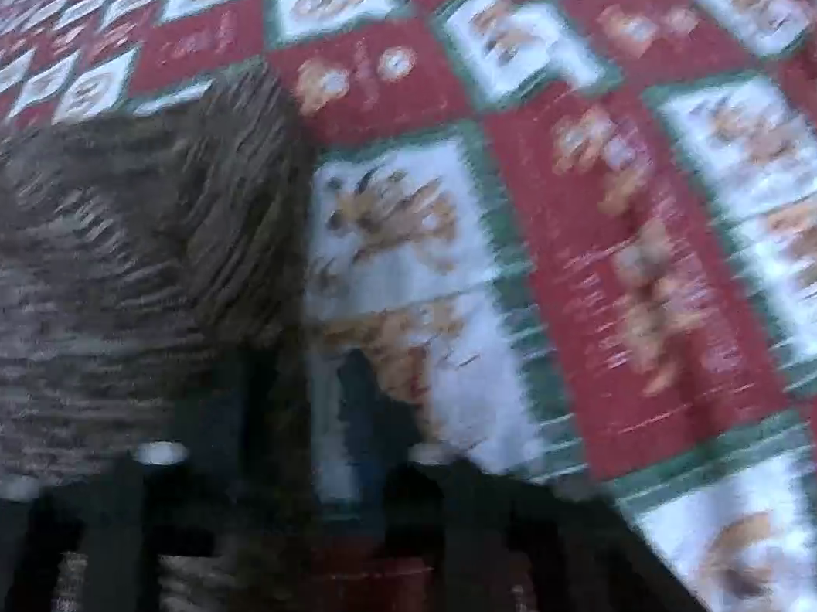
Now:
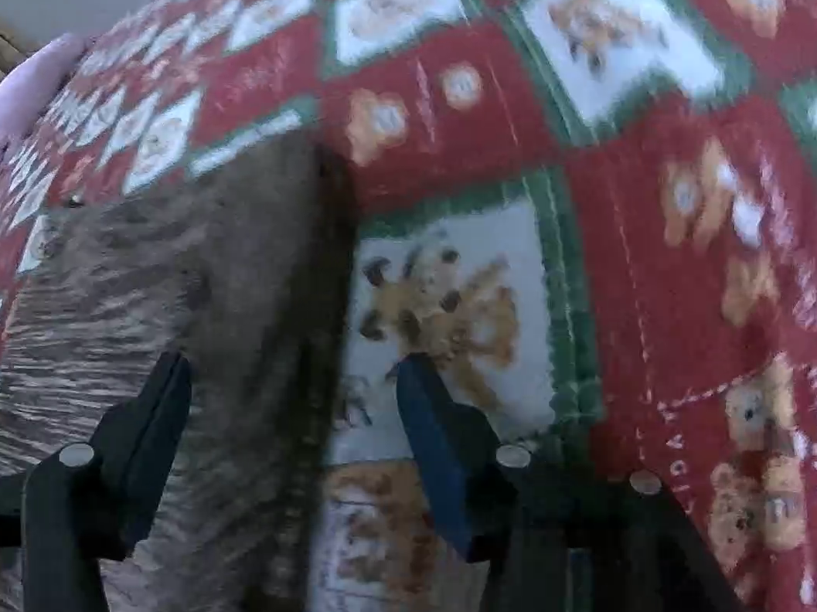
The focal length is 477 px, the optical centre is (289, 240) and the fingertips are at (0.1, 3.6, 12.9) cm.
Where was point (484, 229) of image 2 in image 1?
[426, 159]
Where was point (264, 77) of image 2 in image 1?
[206, 44]
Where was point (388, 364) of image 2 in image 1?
[355, 248]
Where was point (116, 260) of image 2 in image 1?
[81, 167]
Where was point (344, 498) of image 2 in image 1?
[335, 351]
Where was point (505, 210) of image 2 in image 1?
[441, 147]
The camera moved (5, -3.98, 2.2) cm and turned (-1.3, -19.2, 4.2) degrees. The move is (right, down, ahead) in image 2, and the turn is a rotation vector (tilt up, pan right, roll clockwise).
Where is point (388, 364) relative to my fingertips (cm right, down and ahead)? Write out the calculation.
Same point in image 1: (355, 248)
Lens distortion: small
Without the rotation = (355, 248) rotated by (1.3, 19.2, -4.2) degrees = (533, 226)
Disparity in x = 533 − 388 = 145 px
Pixels from centre = 533 − 289 = 244 px
Depth = (focal length × move right − pixels from centre × move ahead) / disparity = (477 × 5 − 244 × 2.2) / 145 = (2385 − 536.8) / 145 = 1848.2 / 145 = 12.7 cm
Right of the camera = (x − centre x) × depth / focal length = (388 − 289) × 12.7 / 477 = 2.6 cm
Down from the camera = (y − centre y) × depth / focal length = (364 − 240) × 12.7 / 477 = 3.3 cm
Offset = (right, down, depth) − fingertips = (2.6, 3.3, 12.7) − (0.1, 3.6, 12.9) = (2.5, -0.3, -0.2) cm
Between the fingers? maybe
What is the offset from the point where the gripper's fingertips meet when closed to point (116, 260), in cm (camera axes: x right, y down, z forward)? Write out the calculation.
Same point in image 1: (81, 167)
Lens distortion: large, but it mostly cancels out here
Without the rotation = (81, 167) rotated by (1.3, 19.2, -4.2) degrees = (247, 171)
Disparity in x = 247 − 116 = 131 px
Pixels from centre = 247 − 289 = -42 px
Depth = (focal length × move right − pixels from centre × move ahead) / disparity = (477 × 5 − (-42) × 2.2) / 131 = (2385 − (-92.4)) / 131 = 2477.4 / 131 = 18.9 cm
Right of the camera ≈ -7.2 cm
Down from the camera ≈ 0.8 cm
Offset = (right, down, depth) − fingertips = (-7.2, 0.8, 18.9) − (0.1, 3.6, 12.9) = (-7.3, -2.8, 6.0) cm
Between the fingers? no
